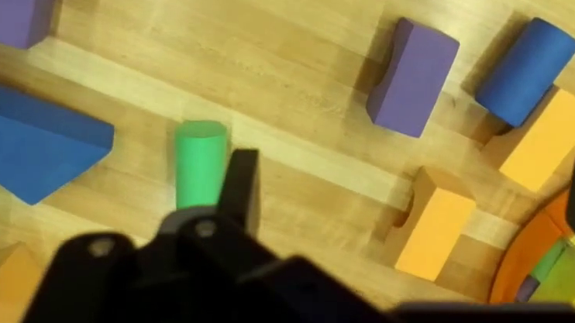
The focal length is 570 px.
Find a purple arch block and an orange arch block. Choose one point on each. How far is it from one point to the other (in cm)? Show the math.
Purple arch block: at (413, 79), depth ≈ 39.8 cm
Orange arch block: at (435, 225), depth ≈ 43.5 cm
Offset in the image plane ≈ 11.3 cm
Depth offset = 43.5 − 39.8 = 3.7 cm
Total distance = √(offset in the image plane² + depth offset²) = √(11.3² + 3.7²) = 11.9 cm
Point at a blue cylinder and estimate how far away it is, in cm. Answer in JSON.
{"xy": [527, 71], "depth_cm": 40.7}
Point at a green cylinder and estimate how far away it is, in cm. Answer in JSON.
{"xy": [200, 165], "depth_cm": 40.9}
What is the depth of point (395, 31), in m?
0.423
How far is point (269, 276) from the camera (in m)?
0.092
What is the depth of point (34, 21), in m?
0.376
